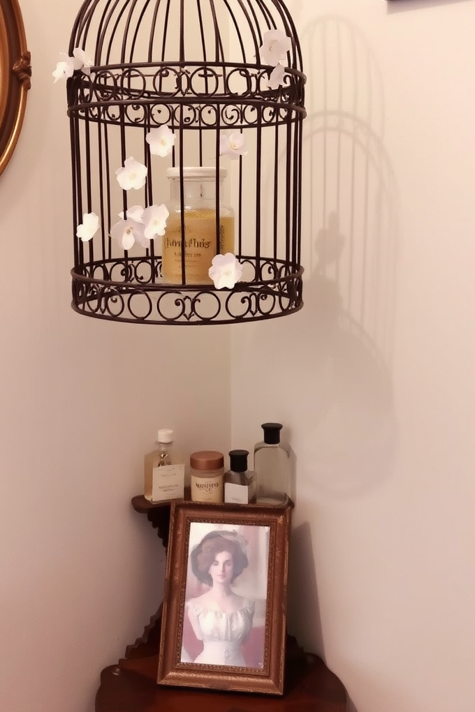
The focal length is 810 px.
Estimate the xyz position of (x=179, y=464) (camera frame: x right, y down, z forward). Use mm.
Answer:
(-98, 180, 1357)

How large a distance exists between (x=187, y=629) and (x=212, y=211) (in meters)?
0.68

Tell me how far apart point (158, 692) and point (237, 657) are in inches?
5.2

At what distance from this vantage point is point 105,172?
4.14 feet

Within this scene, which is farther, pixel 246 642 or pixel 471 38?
pixel 246 642

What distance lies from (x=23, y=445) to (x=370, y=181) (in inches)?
25.6

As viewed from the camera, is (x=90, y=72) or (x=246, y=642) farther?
(x=246, y=642)

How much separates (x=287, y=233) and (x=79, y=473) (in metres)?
0.51

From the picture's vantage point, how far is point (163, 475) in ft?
4.39

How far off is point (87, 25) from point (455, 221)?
1.87 feet

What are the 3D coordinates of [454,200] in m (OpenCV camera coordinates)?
(0.29, -0.21, 1.10)

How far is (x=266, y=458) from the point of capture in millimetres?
1380

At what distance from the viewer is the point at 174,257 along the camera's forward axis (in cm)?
99

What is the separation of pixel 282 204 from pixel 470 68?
1.27ft

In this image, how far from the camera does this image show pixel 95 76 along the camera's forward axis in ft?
3.58

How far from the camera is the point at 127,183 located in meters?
0.96

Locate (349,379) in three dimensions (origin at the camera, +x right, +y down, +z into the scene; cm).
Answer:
(17, 4, 128)

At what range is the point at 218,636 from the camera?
1.29 meters

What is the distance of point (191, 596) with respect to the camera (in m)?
1.30

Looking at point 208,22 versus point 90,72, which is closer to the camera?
point 90,72

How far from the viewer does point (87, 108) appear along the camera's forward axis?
0.97 m
